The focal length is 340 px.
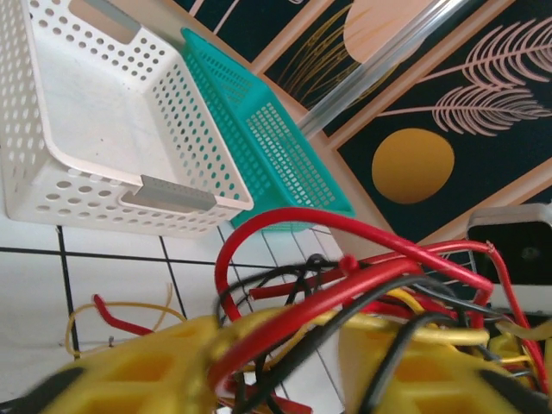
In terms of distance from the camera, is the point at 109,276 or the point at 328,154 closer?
the point at 109,276

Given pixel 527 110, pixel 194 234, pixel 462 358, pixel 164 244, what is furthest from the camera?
pixel 527 110

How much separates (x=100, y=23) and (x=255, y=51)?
0.33m

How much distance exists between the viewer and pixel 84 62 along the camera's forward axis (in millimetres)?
430

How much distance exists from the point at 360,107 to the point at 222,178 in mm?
589

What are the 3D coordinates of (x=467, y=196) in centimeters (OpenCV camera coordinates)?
(40.2, -2.7, 70.6)

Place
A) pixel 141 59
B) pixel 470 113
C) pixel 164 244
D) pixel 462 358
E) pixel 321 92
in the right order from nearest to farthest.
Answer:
pixel 462 358, pixel 164 244, pixel 141 59, pixel 470 113, pixel 321 92

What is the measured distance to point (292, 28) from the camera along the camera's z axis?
2.204 feet

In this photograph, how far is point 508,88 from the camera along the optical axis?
689 mm

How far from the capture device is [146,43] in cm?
45.8

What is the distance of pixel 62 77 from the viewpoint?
0.39 m

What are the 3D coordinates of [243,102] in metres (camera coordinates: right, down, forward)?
(-0.064, -0.221, 0.706)

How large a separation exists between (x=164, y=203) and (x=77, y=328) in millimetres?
114

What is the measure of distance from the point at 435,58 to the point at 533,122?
0.835ft

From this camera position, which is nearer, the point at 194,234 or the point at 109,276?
the point at 109,276

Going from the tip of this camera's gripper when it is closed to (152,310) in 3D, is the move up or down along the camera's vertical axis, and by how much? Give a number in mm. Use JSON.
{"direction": "down", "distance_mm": 53}

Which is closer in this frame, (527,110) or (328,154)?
(527,110)

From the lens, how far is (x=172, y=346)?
2.90 inches

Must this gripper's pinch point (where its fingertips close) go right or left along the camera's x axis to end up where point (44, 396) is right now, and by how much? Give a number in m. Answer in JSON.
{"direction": "left", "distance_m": 0.040}

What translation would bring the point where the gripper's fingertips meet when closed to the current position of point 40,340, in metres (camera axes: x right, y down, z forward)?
(-0.150, 0.049, 0.121)

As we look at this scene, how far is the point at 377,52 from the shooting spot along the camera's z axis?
0.83 m

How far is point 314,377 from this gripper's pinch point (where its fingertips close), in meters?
0.36

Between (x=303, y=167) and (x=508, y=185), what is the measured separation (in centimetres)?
40.9

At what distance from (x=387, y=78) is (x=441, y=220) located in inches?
14.58

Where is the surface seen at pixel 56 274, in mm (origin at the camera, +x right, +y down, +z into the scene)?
(-160, 48, 248)

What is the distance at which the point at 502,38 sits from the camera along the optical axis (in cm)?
70.7

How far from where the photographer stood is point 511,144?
0.67m
